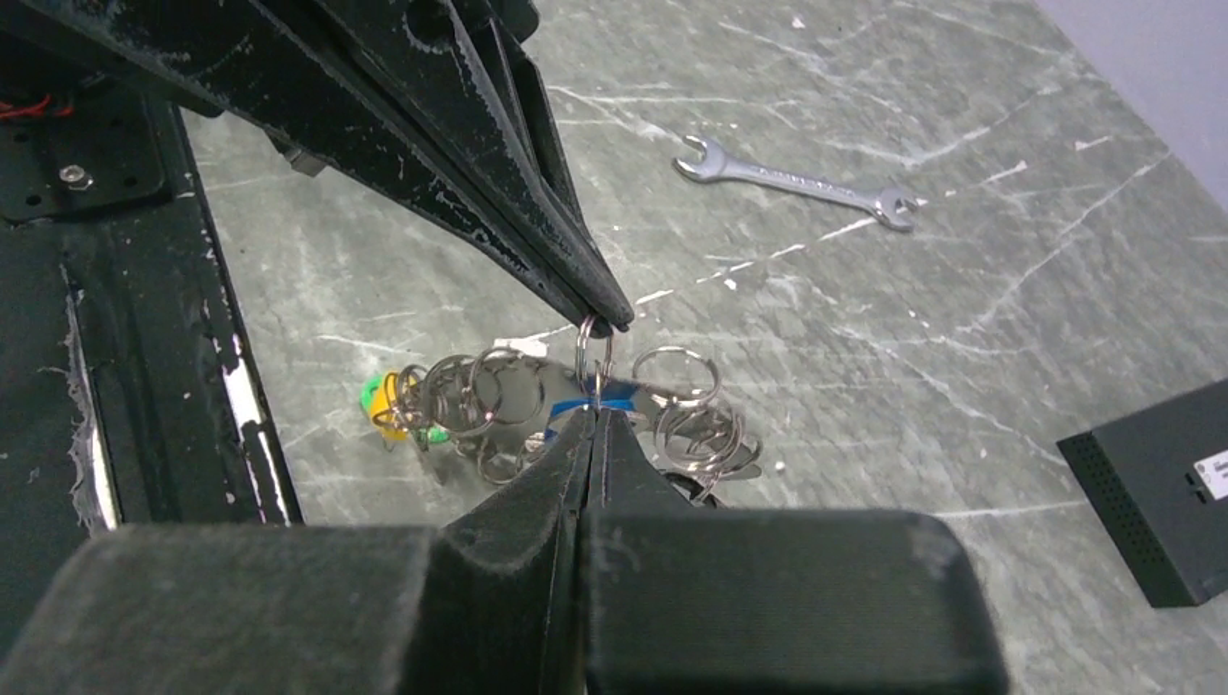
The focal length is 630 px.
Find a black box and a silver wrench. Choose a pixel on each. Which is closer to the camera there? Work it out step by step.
Black box: at (1149, 462), depth ≈ 35.9 cm
Silver wrench: at (888, 203), depth ≈ 42.8 cm
Compare the depths: 35.9 < 42.8
Closer to the camera: black box
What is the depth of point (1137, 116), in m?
0.543
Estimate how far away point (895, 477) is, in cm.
34.9
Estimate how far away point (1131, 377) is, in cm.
41.7
